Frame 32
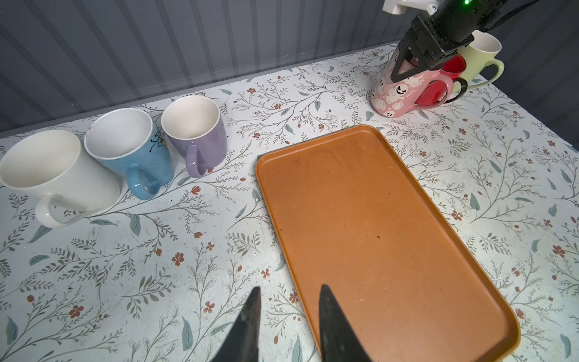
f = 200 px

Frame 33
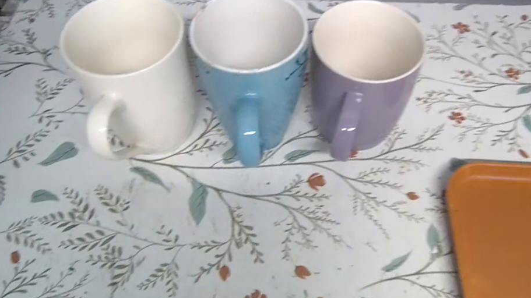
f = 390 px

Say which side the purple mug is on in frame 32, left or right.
left

